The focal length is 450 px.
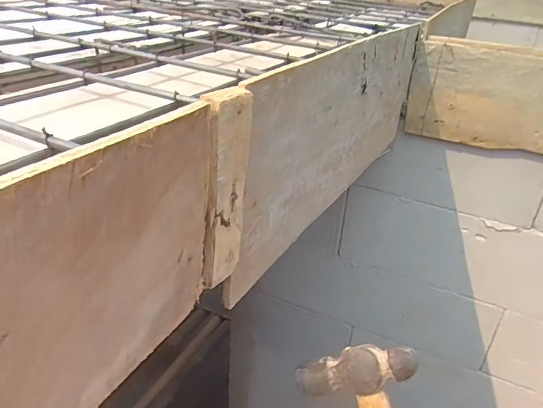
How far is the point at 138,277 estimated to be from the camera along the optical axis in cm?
26.6

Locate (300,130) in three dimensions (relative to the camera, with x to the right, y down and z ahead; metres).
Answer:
(0.028, -0.071, 0.434)

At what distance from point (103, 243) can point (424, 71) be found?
2.604 ft

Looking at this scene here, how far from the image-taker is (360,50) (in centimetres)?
55.3

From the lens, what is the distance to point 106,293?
24.0cm

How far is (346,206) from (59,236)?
2.980 feet

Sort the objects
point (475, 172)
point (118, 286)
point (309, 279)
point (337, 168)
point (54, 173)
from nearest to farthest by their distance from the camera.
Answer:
point (54, 173), point (118, 286), point (337, 168), point (475, 172), point (309, 279)

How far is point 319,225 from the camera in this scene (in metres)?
1.118

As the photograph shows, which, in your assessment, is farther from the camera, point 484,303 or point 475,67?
point 484,303

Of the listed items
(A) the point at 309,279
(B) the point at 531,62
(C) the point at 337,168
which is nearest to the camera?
(C) the point at 337,168

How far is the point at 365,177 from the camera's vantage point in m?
1.018

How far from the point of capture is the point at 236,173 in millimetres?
322

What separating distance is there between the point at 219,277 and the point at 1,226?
19.6 cm

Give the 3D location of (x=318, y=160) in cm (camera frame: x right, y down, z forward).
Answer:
(5.3, -5.0, 51.2)

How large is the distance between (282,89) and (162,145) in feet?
0.503

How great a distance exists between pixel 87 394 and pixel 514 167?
0.860 metres

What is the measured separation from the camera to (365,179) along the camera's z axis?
1020mm

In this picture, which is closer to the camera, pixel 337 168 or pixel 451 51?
pixel 337 168

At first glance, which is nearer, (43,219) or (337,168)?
(43,219)

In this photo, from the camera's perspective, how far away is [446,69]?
2.814 ft

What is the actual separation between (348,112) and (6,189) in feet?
1.530

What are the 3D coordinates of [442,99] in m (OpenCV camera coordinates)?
(0.337, -0.206, 0.883)

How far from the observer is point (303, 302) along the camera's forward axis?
50.05 inches
